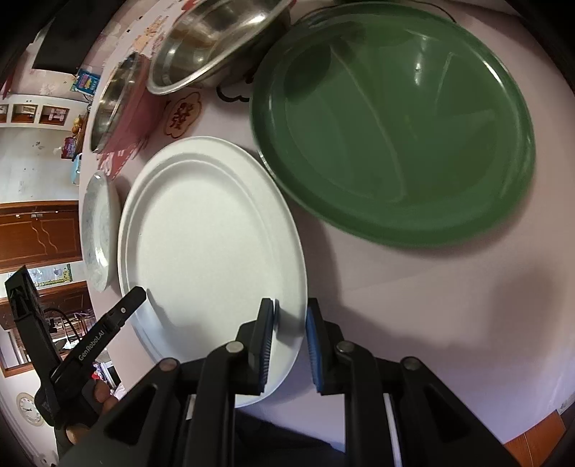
### Depth of the white plate at (208, 234) from the viewer (inches)? Leave out the unit.
6

### the depth at the green plate at (395, 136) (inches)? Leave out the unit.
4

### Estimate the distance from the camera to pixel (325, 419). I need it in inches. Leave out the unit.
6

